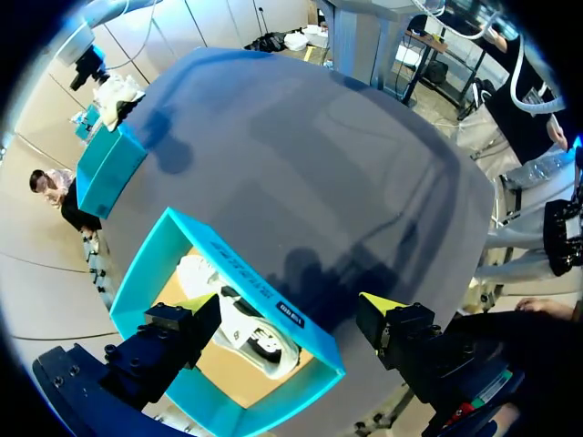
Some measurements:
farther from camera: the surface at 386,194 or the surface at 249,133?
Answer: surface at 249,133
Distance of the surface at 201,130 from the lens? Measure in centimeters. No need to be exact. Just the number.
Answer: 49
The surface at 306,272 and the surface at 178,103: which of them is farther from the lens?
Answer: surface at 178,103
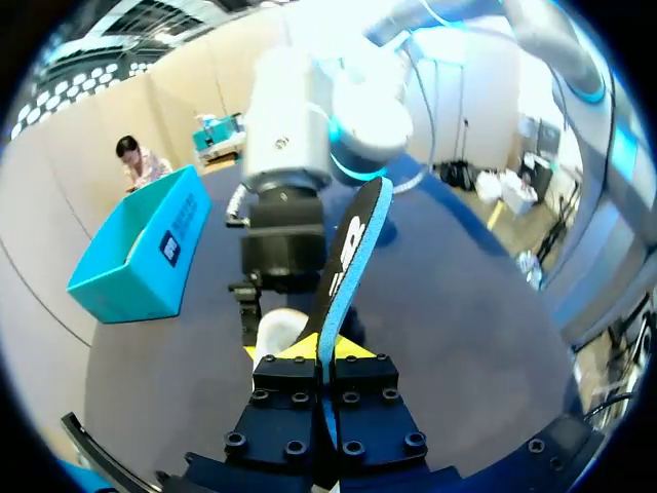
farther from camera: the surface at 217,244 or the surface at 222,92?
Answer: surface at 222,92
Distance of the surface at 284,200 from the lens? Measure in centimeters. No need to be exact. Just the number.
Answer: 19
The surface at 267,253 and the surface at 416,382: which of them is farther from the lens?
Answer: surface at 416,382
